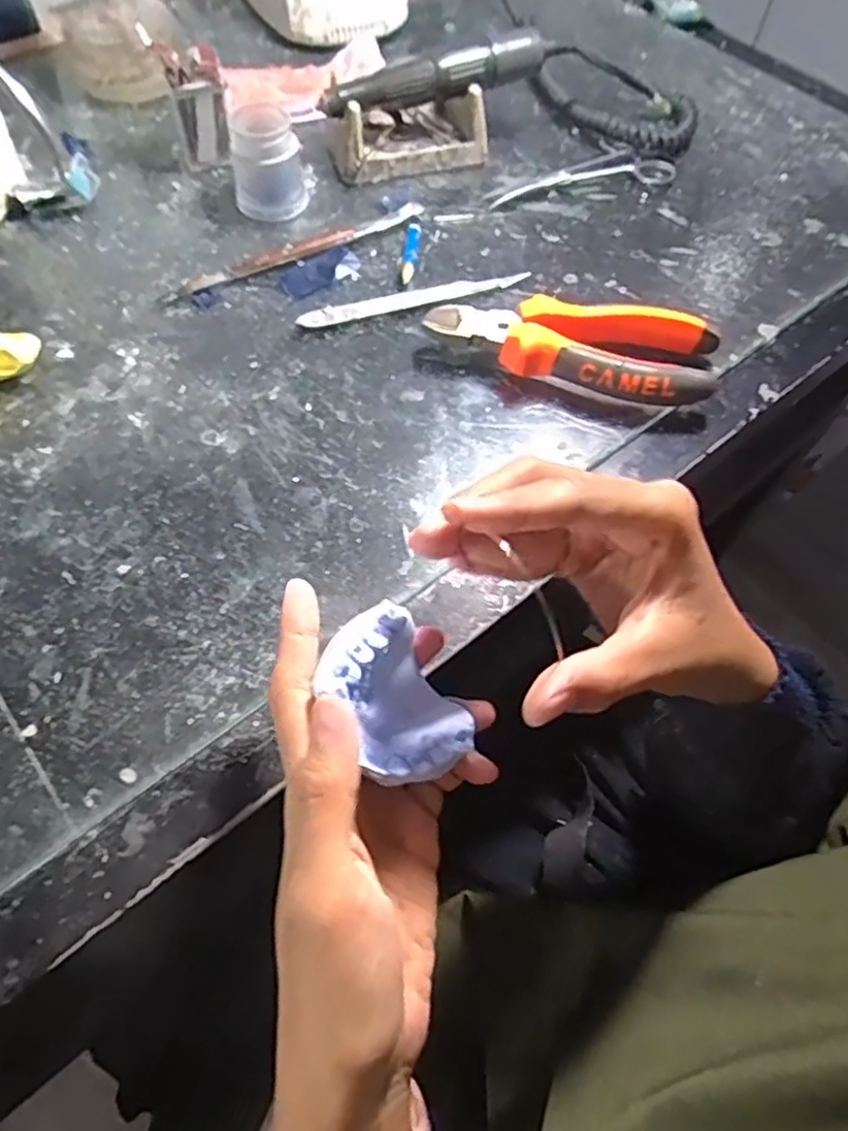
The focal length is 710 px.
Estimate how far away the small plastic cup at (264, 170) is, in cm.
43.0
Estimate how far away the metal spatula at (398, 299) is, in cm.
40.9
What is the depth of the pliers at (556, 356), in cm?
37.8
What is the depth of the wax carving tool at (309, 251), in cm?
42.4
